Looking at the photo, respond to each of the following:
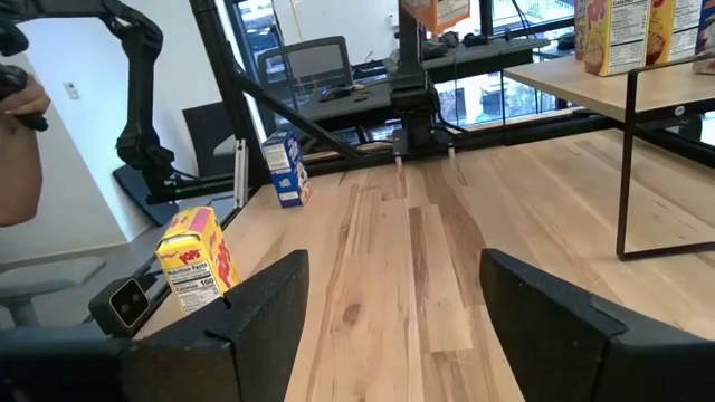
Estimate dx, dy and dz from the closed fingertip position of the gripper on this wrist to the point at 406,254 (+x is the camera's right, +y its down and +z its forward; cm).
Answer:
(3.9, 4.6, 33.6)

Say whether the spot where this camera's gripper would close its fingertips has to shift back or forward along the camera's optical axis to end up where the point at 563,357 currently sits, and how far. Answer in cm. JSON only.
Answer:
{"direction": "back", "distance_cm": 4.1}

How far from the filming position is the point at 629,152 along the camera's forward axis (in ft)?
1.028

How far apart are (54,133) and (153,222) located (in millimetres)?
926

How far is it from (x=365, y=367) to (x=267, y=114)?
641mm

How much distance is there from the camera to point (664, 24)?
41.4cm

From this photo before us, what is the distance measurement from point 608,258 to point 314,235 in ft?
1.205

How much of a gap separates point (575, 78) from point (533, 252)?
0.781ft

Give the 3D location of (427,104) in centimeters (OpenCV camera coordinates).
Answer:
(11.9, -18.7, 69.7)

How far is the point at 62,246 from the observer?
2.785m

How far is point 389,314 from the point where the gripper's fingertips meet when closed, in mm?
263

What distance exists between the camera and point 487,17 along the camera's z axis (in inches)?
54.25

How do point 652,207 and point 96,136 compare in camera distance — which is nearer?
point 652,207

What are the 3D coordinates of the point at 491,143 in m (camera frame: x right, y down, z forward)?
(0.255, -0.118, 0.736)

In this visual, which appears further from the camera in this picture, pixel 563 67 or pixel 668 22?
pixel 563 67

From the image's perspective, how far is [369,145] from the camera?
0.881 metres

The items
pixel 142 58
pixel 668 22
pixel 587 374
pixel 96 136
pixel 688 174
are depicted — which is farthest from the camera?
pixel 96 136

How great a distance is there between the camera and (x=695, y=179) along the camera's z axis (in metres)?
0.466

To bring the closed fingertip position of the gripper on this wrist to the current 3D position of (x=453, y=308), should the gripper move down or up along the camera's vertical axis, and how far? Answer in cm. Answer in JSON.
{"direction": "down", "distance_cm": 8.3}

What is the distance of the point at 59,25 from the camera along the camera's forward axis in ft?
7.957

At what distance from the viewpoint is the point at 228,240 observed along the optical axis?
58.1cm

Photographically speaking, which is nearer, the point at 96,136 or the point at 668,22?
the point at 668,22

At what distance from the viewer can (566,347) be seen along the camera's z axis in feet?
0.219

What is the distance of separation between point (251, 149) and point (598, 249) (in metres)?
0.645

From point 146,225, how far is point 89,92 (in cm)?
107.3

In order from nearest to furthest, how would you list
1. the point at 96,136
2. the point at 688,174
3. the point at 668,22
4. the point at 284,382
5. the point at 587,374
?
1. the point at 587,374
2. the point at 284,382
3. the point at 668,22
4. the point at 688,174
5. the point at 96,136

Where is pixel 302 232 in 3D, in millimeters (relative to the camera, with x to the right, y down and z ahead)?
(-96, 48, 553)
